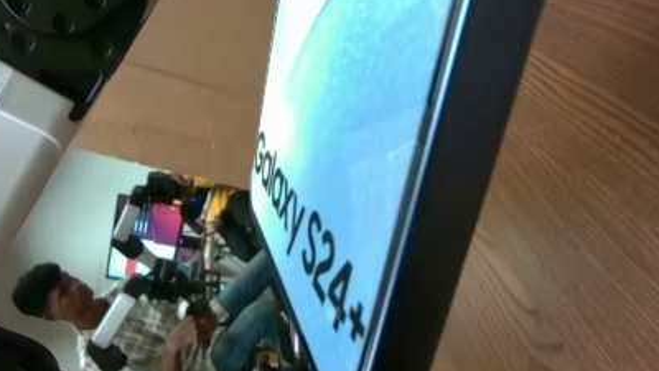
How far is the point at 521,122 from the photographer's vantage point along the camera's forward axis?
0.486 m

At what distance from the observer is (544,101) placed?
0.463 meters

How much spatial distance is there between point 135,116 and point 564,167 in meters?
0.757

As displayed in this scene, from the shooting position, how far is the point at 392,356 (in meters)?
0.055

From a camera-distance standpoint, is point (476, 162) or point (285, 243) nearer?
point (476, 162)

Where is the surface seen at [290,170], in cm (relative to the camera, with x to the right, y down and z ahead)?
(-0.6, -0.2, 8.7)

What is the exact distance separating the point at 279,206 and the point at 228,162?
94.2cm

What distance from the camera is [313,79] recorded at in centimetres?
8.2

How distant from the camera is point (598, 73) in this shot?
0.411 meters

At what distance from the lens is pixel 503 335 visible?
1.452 ft

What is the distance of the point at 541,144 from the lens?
45.5 centimetres

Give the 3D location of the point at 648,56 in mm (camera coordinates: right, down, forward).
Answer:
(217, -87, 371)

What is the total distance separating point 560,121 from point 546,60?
68mm

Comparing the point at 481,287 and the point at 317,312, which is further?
the point at 481,287

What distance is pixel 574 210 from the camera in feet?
1.314

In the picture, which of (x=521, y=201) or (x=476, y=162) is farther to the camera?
(x=521, y=201)

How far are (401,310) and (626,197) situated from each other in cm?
36.1

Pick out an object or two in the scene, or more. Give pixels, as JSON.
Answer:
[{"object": "person", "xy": [65, 307]}]
